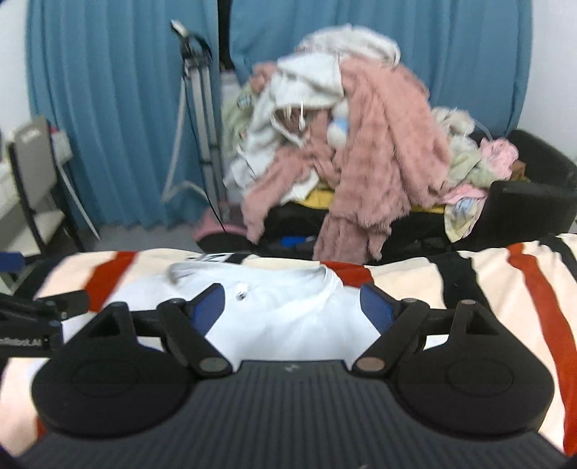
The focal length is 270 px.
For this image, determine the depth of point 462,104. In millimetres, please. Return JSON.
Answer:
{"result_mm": 1278}
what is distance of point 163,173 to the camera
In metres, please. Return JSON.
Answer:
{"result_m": 1.451}
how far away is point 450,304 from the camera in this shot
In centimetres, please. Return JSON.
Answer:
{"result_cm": 35.7}
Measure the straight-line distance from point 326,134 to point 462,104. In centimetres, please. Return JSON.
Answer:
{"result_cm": 107.8}
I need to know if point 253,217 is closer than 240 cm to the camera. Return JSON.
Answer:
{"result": true}
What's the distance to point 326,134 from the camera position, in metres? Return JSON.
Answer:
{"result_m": 0.909}
